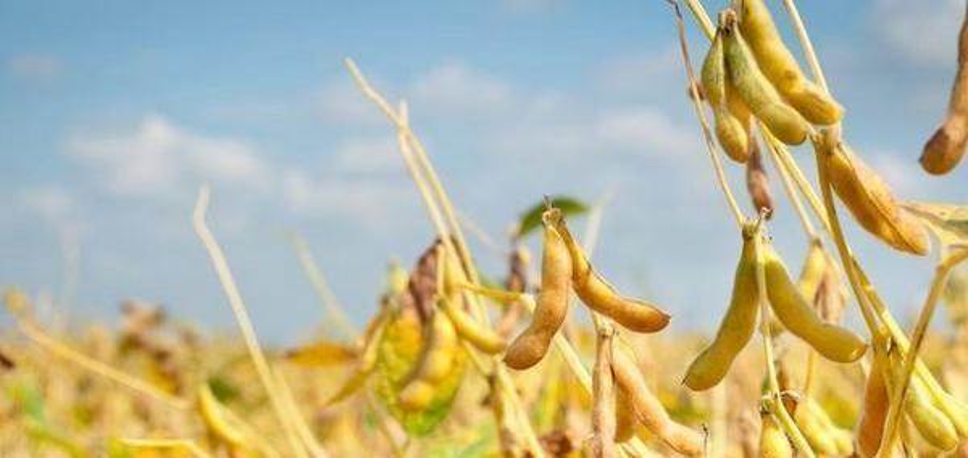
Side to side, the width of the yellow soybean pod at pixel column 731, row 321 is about 0.9 cm.
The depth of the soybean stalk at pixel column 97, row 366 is 102.6 cm.
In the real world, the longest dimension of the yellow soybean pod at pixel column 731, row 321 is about 4.8 cm.
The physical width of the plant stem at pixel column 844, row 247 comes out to 0.3 cm.
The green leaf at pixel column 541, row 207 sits 102.8 cm from the camera.
